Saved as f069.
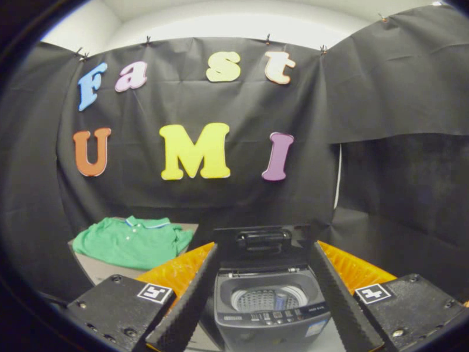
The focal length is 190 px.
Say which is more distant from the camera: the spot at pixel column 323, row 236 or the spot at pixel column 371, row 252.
the spot at pixel column 323, row 236
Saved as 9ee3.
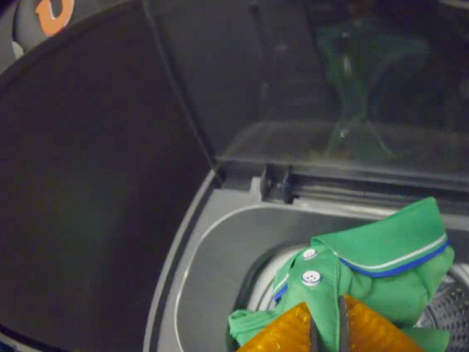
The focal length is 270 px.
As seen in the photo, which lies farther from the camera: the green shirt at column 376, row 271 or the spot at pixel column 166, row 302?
the spot at pixel column 166, row 302
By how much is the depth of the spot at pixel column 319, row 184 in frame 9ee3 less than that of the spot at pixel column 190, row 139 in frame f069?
786 millimeters
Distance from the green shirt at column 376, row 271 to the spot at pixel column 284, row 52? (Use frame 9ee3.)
179 millimeters
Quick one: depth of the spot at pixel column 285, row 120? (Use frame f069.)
1032 millimeters
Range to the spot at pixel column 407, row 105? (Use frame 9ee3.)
148 millimeters
